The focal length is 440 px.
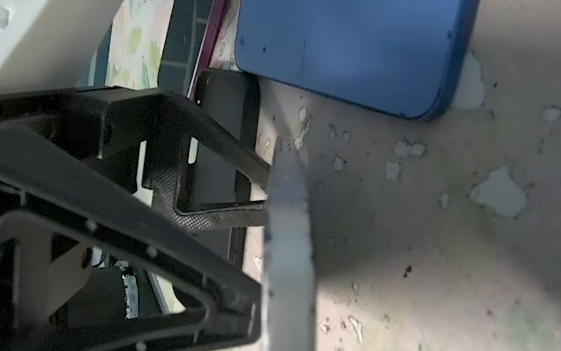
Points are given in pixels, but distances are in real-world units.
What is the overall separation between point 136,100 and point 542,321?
0.487ft

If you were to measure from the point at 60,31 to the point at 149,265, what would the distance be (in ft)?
0.27

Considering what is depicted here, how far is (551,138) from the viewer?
0.393 ft

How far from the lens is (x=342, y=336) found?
0.19m

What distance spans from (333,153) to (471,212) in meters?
0.07

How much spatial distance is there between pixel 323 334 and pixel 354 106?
0.09 metres

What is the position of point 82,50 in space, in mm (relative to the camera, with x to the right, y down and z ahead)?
(-71, -42, 158)

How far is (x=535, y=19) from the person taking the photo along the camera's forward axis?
123 mm

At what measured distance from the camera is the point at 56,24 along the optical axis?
14.2 centimetres

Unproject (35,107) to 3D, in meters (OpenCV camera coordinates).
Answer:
(-0.083, -0.021, 0.149)

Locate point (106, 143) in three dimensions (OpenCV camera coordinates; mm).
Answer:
(-60, -10, 154)

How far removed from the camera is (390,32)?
6.19 inches

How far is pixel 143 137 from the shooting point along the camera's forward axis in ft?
0.59

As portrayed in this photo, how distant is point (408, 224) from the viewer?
0.522ft

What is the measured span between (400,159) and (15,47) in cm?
13.3

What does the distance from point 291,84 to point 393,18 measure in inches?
2.64

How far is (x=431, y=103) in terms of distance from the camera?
0.469 feet

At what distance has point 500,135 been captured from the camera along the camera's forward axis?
132 millimetres
